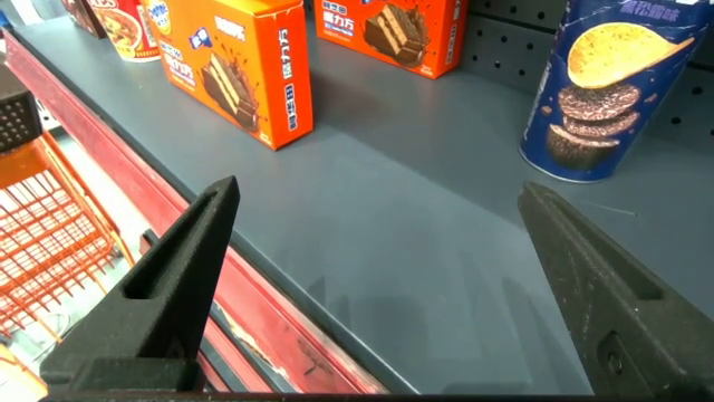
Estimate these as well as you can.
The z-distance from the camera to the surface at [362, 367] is 186 millimeters.
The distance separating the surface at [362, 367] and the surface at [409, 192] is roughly 130 millimeters.
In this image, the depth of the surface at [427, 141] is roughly 315 millimeters.
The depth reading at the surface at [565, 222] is 100 millimeters.
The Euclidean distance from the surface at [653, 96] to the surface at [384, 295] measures 211 millimeters.
